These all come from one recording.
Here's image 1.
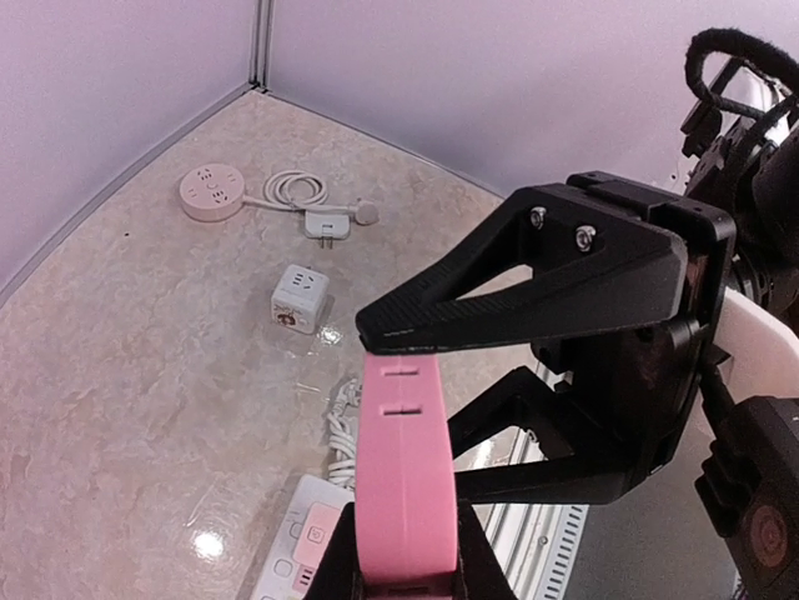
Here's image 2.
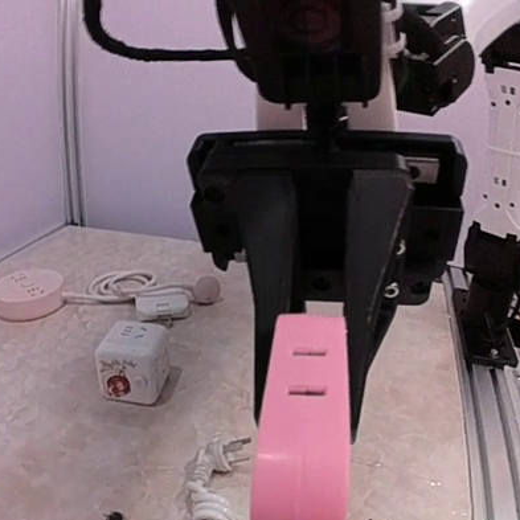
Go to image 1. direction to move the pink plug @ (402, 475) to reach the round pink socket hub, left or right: left
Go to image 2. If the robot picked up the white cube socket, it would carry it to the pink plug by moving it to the right in the frame.
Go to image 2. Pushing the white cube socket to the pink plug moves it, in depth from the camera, closer
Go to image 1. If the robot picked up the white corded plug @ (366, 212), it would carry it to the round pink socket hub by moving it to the left in the frame.
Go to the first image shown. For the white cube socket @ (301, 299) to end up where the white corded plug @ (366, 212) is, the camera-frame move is 6 cm right, 14 cm up and 18 cm forward.
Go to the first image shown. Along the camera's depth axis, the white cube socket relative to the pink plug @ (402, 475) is farther.
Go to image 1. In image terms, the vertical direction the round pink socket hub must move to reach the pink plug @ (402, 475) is down.
